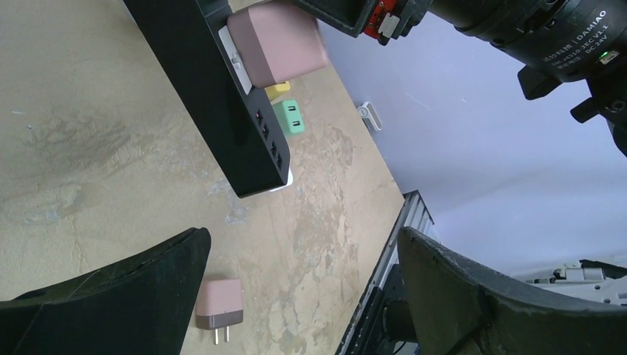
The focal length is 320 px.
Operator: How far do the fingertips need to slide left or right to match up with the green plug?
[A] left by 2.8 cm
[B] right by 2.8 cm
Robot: A
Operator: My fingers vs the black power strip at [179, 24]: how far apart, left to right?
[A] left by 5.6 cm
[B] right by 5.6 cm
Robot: A
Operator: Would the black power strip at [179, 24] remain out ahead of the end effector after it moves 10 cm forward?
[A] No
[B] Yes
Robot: A
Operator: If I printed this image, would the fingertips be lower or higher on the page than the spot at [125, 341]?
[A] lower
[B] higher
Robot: B
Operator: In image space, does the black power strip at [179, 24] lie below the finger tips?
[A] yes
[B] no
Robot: B
